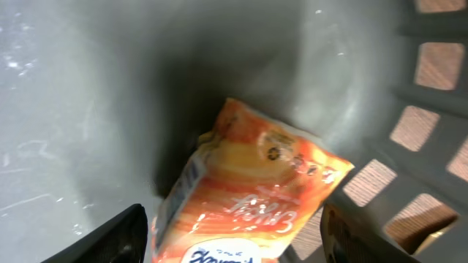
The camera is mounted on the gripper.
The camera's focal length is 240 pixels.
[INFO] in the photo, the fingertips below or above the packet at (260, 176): below
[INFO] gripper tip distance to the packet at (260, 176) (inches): 1.0
